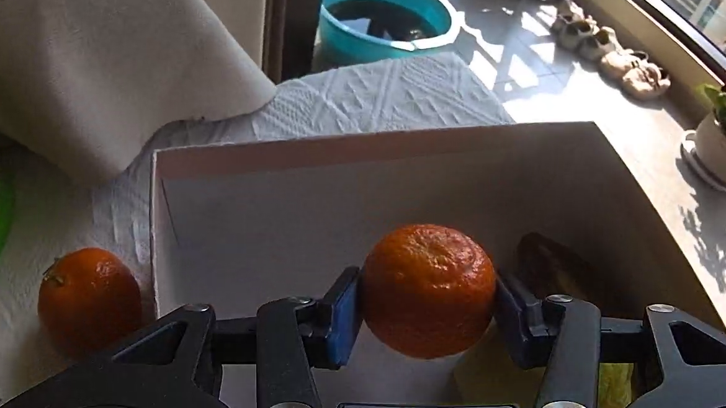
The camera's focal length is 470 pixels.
[request] Would swinging the camera left bring the loose orange @ column 89, row 301 closer to the middle of the image?
[reply] yes
[request] To give the loose orange @ column 89, row 301 more sideways clearance from the tangerine @ column 429, row 291, which way should the loose orange @ column 89, row 301 be slid in the image, left or right?
[reply] left
